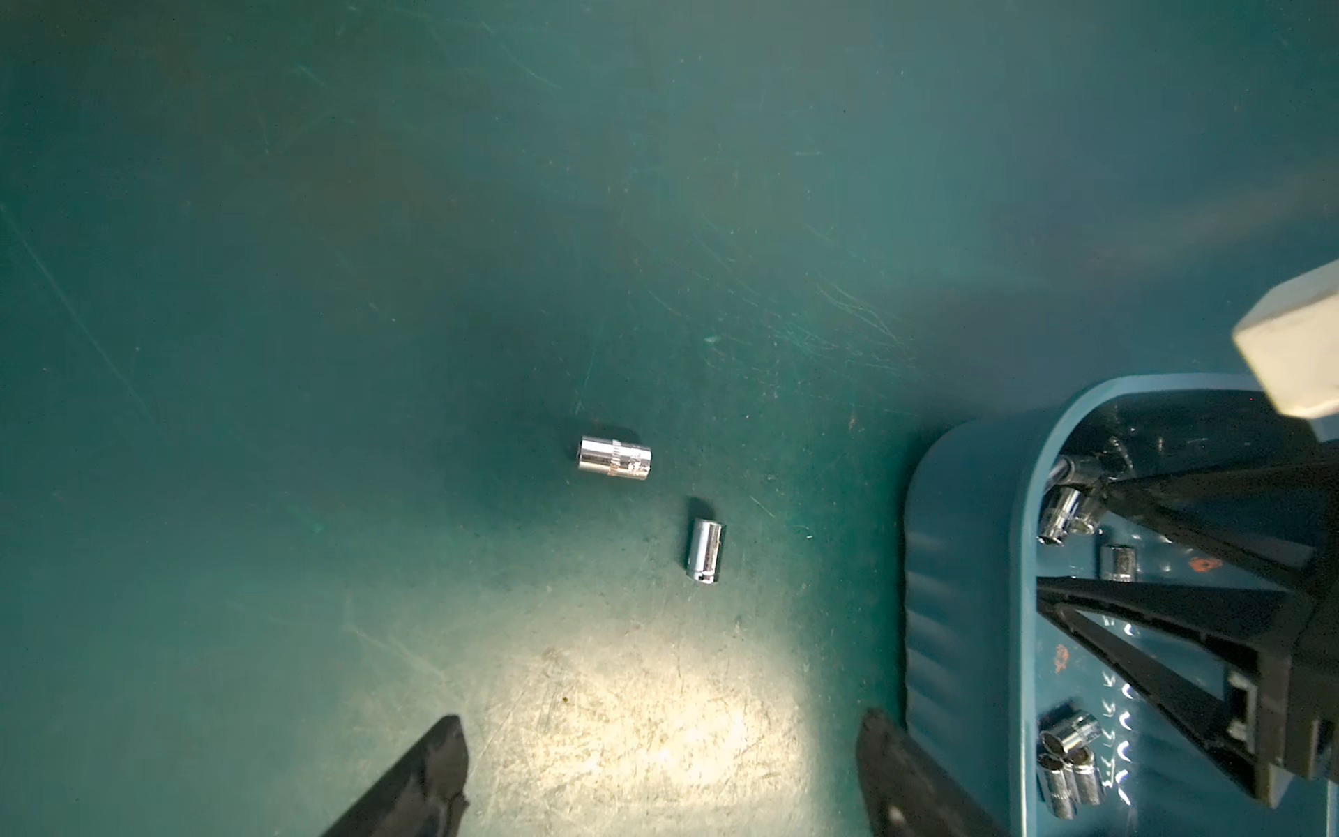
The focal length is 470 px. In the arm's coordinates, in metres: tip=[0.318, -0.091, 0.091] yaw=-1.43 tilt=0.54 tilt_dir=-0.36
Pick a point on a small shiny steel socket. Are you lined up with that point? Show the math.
Small shiny steel socket: pixel (611, 457)
Spot straight below the gripper: (605, 584)
Error right in the image ≈ 0.000 m
Error up in the image ≈ 0.042 m
Image right, in the arm's axes = (cos(yaw), sin(yaw)) = (cos(-1.43), sin(-1.43)) = (0.140, -0.990)
Image up, in the arm's axes = (-sin(yaw), cos(yaw)) = (0.990, 0.140)
Move = error right × image right + error up × image up = 0.000 × (0.140, -0.990) + 0.042 × (0.990, 0.140) = (0.042, 0.006) m
Goal = tip + move = (0.318, -0.091) + (0.042, 0.006) = (0.360, -0.085) m
Length of the move = √(0.042² + 0.006²) = 0.042 m
Lined up (within 0.02 m)? 0.042 ≥ 0.02, so no
